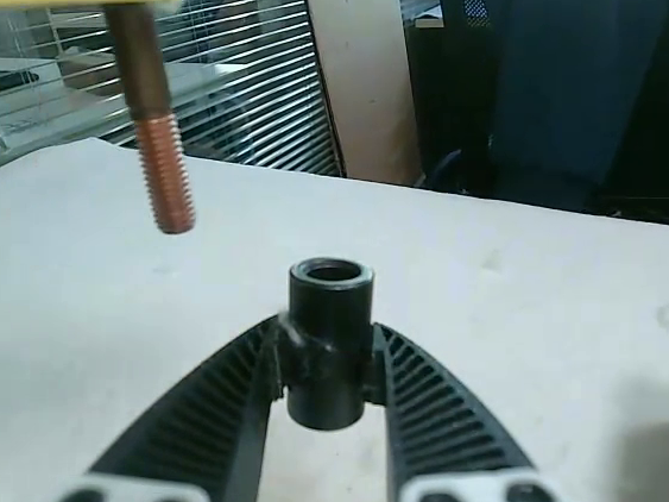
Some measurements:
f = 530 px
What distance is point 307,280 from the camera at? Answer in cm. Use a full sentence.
In this image, the depth of point 307,280 is roughly 12.7 centimetres.
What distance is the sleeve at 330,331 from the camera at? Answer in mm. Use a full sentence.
From where the picture was taken, the sleeve at 330,331 is about 127 millimetres away.
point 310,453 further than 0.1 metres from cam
yes
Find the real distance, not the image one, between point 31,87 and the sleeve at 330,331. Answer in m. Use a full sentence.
Going straight from point 31,87 to the sleeve at 330,331 covers 0.786 metres.
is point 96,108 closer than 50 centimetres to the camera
no
